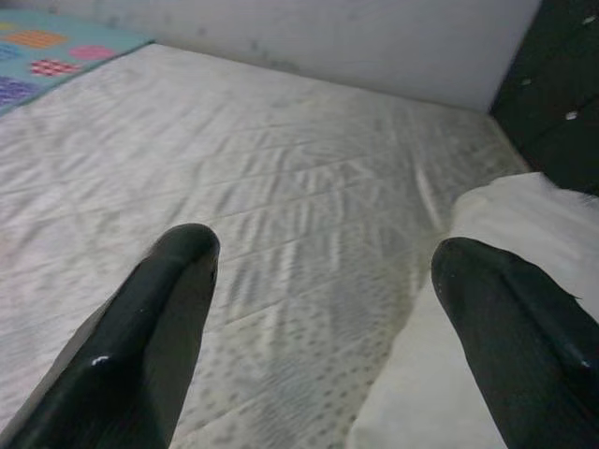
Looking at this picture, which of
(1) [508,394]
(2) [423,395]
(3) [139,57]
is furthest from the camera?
(3) [139,57]

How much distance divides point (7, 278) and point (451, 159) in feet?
3.109

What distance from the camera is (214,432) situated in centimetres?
38.5

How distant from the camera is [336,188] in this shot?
0.787 m

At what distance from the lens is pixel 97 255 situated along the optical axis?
0.538 metres

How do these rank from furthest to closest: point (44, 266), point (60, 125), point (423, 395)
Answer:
point (60, 125)
point (44, 266)
point (423, 395)

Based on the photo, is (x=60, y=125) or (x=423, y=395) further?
(x=60, y=125)

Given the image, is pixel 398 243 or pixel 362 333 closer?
pixel 362 333

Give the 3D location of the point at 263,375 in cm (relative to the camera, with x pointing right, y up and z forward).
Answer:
(-4.7, -17.7, 44.2)

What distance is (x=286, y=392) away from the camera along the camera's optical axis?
1.415 ft

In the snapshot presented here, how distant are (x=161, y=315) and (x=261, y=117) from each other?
3.183 feet

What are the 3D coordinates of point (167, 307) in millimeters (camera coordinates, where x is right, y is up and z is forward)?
(-24, -15, 68)

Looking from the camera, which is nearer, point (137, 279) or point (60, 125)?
point (137, 279)

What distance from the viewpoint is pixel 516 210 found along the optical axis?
55.1 cm

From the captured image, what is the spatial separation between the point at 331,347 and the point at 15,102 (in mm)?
876

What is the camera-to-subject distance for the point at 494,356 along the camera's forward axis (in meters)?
0.076

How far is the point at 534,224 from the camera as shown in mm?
512

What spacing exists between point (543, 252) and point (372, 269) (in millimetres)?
243

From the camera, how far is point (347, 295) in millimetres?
565

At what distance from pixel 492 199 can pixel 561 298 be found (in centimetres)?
60.4

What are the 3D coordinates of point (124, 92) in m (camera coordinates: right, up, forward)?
(-0.460, 0.339, 0.968)

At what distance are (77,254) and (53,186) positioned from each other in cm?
18.0

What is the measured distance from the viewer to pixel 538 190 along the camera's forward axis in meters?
0.634
